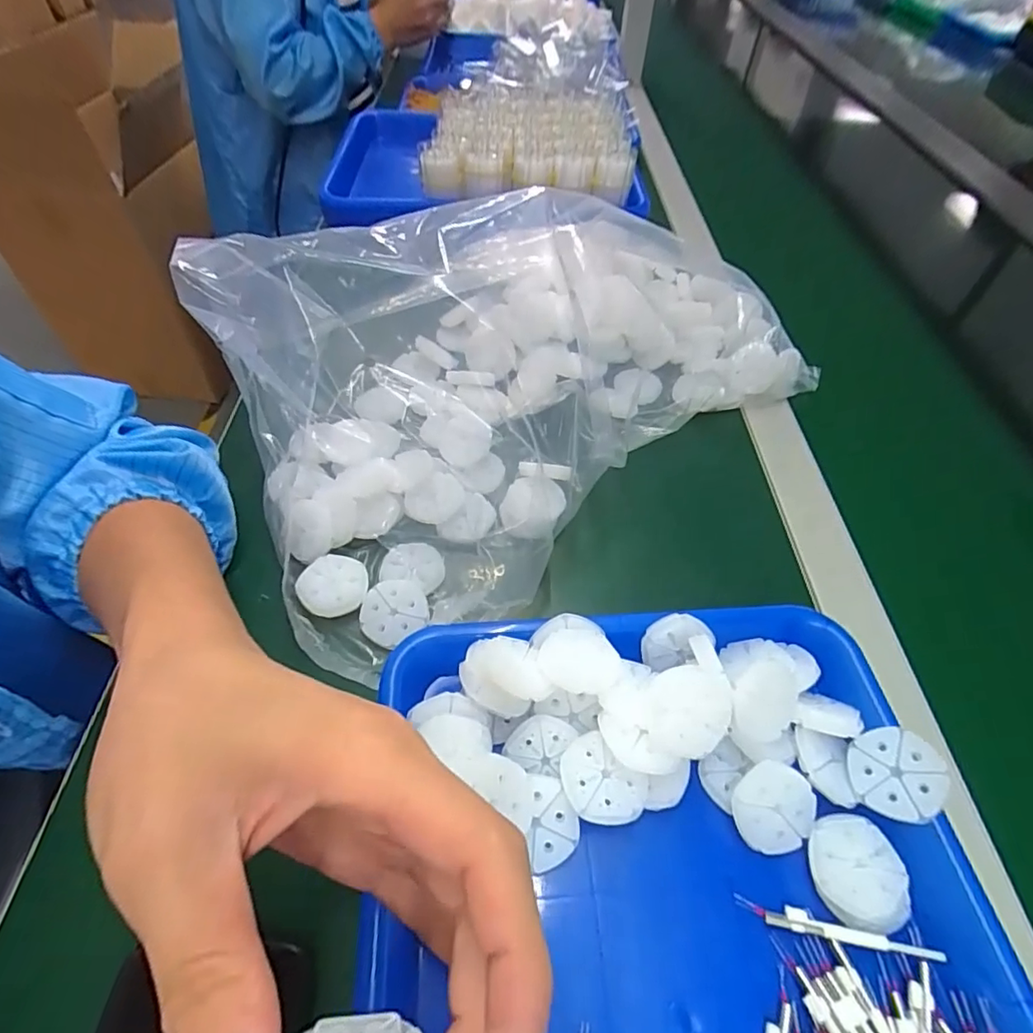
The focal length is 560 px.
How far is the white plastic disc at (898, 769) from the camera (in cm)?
25.2
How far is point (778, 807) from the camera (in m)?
0.251
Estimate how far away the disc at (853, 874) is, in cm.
24.1
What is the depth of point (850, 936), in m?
0.230
